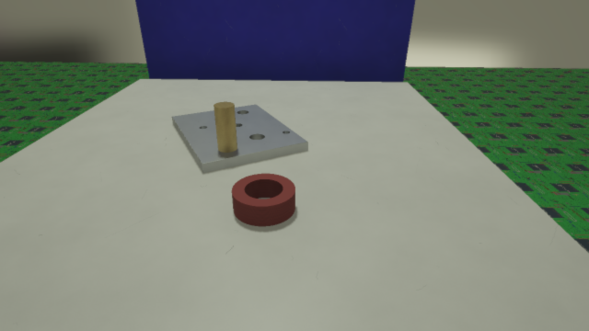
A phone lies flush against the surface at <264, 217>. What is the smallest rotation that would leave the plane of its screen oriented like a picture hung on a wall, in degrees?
0
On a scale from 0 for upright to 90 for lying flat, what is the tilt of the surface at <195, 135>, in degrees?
90
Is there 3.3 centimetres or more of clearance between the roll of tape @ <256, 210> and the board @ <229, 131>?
Yes
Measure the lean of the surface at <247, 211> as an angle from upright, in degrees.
0
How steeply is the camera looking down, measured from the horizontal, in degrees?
27
